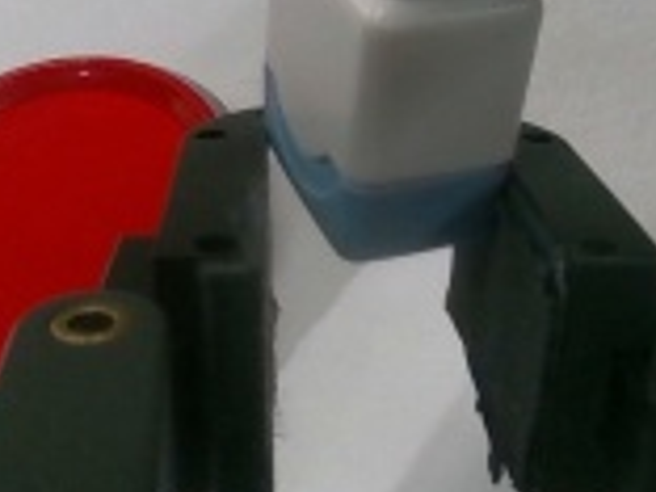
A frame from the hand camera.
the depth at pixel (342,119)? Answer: 9.4 centimeters.
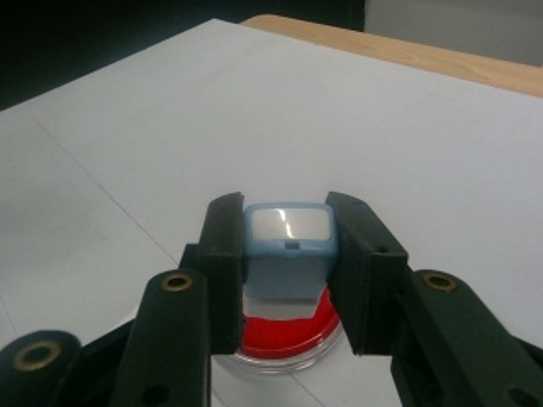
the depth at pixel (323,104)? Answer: 33.7 centimeters.
